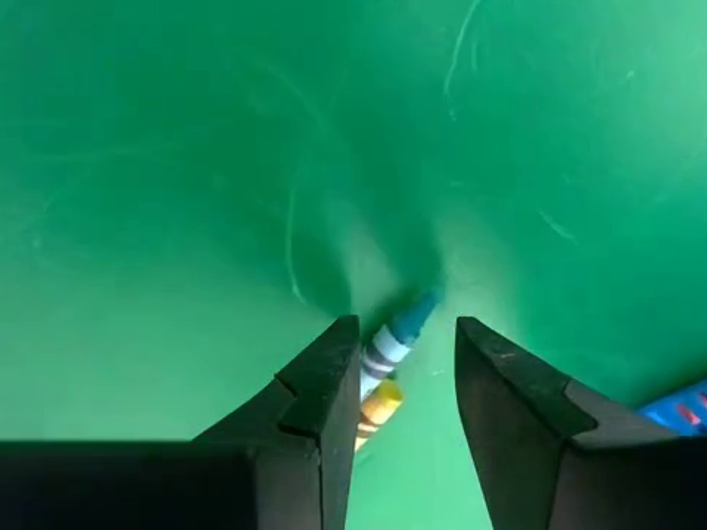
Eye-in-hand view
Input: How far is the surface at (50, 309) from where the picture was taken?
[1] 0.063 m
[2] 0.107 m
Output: 2
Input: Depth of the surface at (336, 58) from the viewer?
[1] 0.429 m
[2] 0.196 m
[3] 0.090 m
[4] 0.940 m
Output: 3
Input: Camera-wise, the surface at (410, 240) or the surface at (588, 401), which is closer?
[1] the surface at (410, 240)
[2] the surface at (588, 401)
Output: 2
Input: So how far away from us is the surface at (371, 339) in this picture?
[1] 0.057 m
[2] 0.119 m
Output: 2
